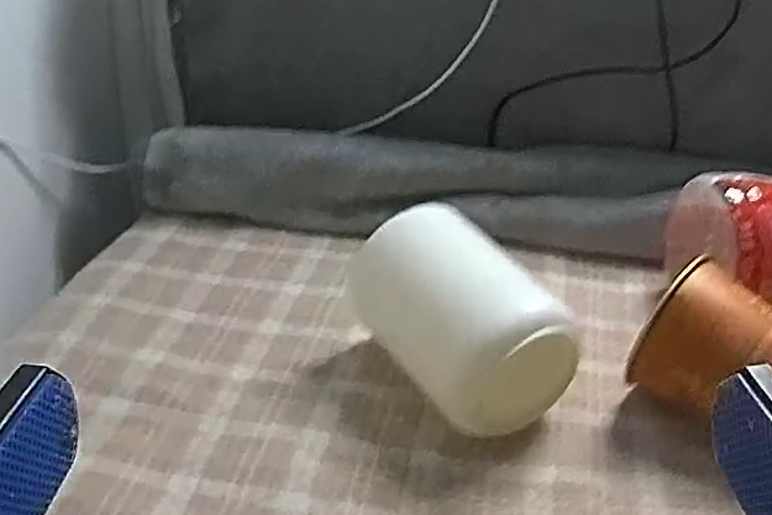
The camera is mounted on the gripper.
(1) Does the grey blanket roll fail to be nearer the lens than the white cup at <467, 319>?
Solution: yes
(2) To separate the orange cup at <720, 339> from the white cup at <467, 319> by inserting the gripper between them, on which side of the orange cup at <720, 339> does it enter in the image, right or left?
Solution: left
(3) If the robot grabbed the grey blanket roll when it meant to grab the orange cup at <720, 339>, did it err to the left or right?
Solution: left
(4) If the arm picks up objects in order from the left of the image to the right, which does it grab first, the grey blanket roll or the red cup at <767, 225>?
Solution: the grey blanket roll
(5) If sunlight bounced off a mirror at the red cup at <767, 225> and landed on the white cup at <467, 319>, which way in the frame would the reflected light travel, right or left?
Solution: left
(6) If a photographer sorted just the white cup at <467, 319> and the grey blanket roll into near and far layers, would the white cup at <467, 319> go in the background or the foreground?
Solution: the foreground
